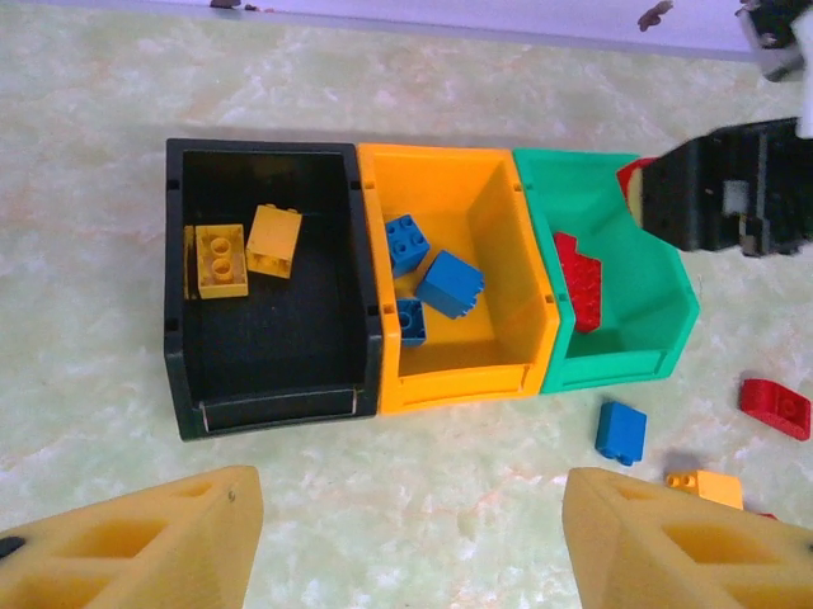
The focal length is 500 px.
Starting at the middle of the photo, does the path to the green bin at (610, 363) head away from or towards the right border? towards
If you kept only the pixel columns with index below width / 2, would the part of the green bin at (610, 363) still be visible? no
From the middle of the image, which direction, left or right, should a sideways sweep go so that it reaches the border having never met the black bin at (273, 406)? right
